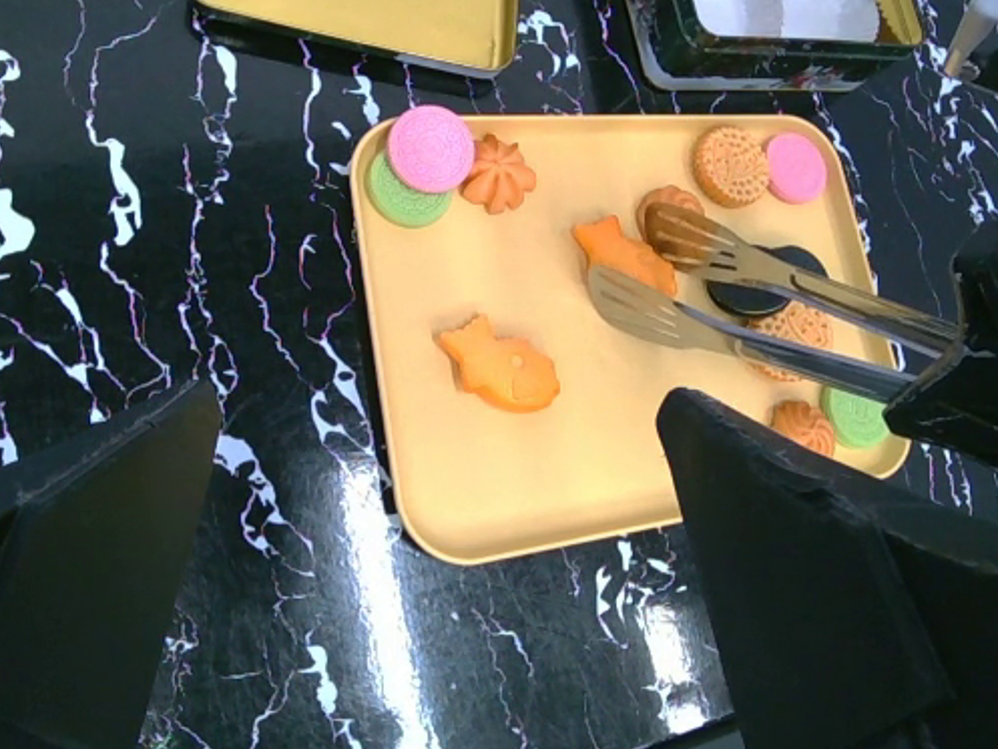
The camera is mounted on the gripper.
Tap the pink disc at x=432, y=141 on its side farthest from the orange cookie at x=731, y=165. Does it scoot left or right as the camera sees it? right
If tape were laid horizontally from the left edge of the picture, which would it reach only using more tape, the pink disc or the orange cookie? the orange cookie
